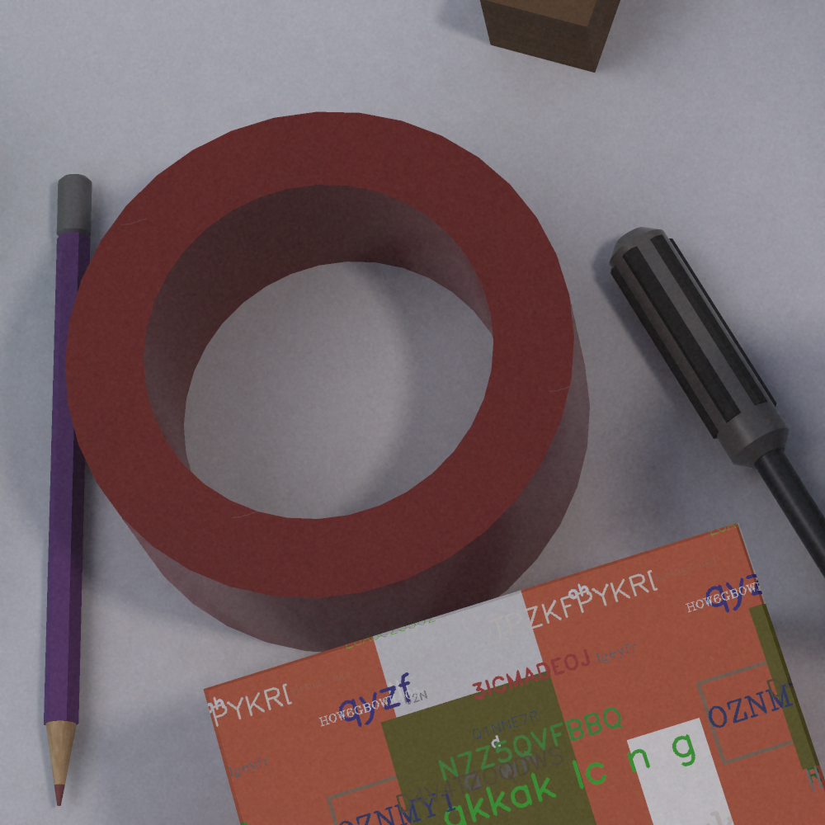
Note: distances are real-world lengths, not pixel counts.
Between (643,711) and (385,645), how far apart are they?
0.176 feet

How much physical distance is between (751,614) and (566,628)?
0.037 meters

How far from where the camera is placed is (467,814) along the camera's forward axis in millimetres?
673

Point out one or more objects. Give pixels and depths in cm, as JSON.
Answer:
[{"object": "pencil", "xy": [65, 492], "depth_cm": 77.6}]

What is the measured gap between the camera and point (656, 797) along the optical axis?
0.670 meters

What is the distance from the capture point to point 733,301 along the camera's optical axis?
779 mm

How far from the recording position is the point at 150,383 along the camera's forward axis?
745 millimetres

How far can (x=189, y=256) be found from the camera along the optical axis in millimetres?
751

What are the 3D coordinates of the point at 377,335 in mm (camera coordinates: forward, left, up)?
(786, 8, 18)

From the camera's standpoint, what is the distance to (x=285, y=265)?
787mm

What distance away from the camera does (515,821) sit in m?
0.672

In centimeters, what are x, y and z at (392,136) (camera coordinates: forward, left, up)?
(74.9, 0.4, 6.0)

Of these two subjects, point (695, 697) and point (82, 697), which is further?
point (82, 697)

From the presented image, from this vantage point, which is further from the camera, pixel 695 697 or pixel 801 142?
pixel 801 142

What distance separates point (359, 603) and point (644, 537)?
7.5 cm

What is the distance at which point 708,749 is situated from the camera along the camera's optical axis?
2.203 feet
